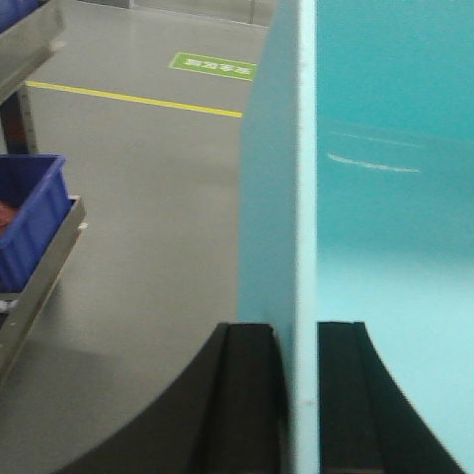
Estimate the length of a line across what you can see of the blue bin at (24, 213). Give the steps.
Physical size ≈ 40.9 cm
Edges: (24, 156), (24, 285)
Apparent size = 285 - 156 = 129 px
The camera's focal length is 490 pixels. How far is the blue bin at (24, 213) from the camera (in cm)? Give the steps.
Distance = focal length × physical size / apparent size = 490 × 40.9 / 129 = 155.4 cm
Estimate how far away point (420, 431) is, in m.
0.079
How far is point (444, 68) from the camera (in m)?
0.237
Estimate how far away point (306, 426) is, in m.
0.081
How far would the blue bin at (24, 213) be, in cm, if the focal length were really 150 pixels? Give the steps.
Distance = focal length × physical size / apparent size = 150 × 40.9 / 129 = 47.6 cm
